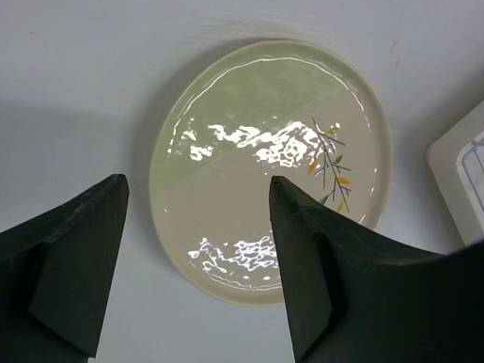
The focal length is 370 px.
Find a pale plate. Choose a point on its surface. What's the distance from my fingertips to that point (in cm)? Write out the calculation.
Where the fingertips would meet: pixel (196, 182), depth ≈ 14.9 cm
Pale plate: pixel (280, 106), depth ≈ 28.1 cm
Ahead = object depth - fingertip depth = 28.1 - 14.9 = 13.2 cm
Right of the fingertips ≈ 5.9 cm
Down from the fingertips ≈ -4.4 cm
Distance = sqrt(ahead^2 + right^2 + down^2) = sqrt(13.2^2 + 5.9^2 + (-4.4)^2) = 15.1 cm
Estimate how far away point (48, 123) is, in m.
0.250
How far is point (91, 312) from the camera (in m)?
0.108
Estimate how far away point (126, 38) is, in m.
0.256
